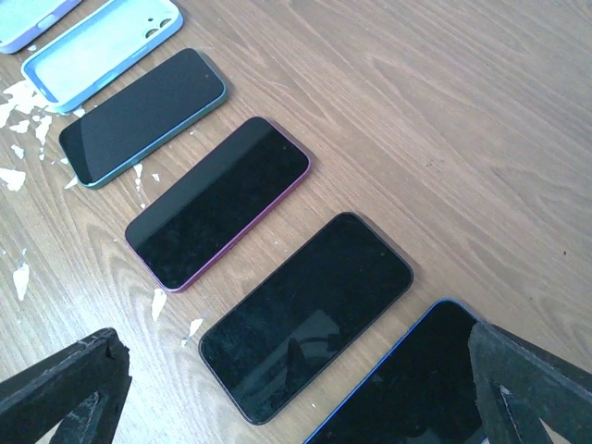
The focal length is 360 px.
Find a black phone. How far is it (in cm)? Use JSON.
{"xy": [299, 319], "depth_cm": 24.5}
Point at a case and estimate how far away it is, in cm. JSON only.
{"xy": [85, 59], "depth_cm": 34.6}
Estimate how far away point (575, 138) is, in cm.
27.3
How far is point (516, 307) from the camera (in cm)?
24.0
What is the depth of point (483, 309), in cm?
24.2
